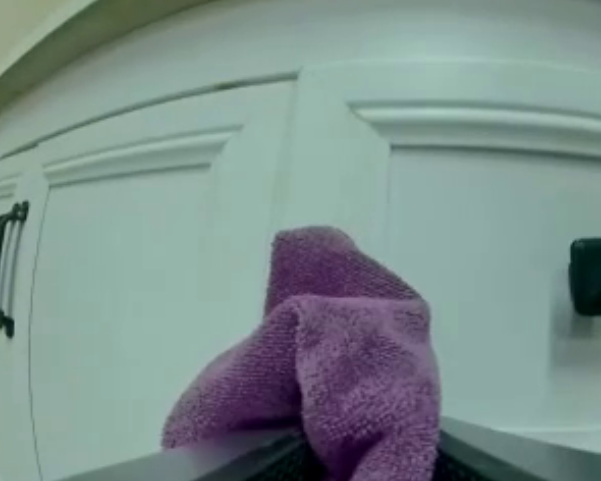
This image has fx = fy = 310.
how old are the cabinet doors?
Can't tell the age of the cabinet doors from a photo.

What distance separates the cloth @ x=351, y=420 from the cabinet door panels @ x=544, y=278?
Straight line: 10.0 cm.

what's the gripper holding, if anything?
A purple cloth

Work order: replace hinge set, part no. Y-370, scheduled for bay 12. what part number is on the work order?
The part number is Y-370.

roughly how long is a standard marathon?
About 42.2 km

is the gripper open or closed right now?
Closed on something

